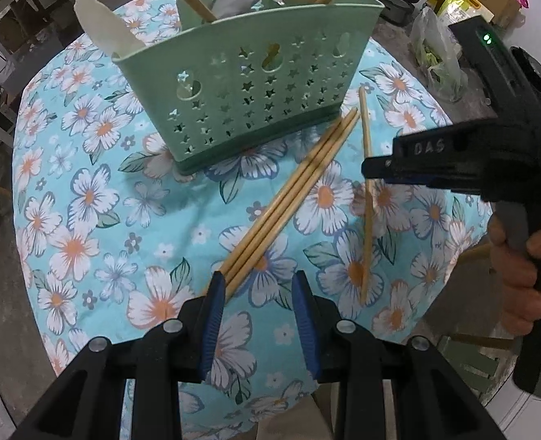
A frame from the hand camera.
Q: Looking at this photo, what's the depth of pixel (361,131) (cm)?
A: about 23.9 cm
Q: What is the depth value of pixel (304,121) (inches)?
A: about 9.1 in
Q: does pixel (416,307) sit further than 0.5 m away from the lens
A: no
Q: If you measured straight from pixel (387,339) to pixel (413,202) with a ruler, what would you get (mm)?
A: about 135 mm
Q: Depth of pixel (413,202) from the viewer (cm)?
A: about 22.2 cm
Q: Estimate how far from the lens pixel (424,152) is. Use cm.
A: about 10.8 cm
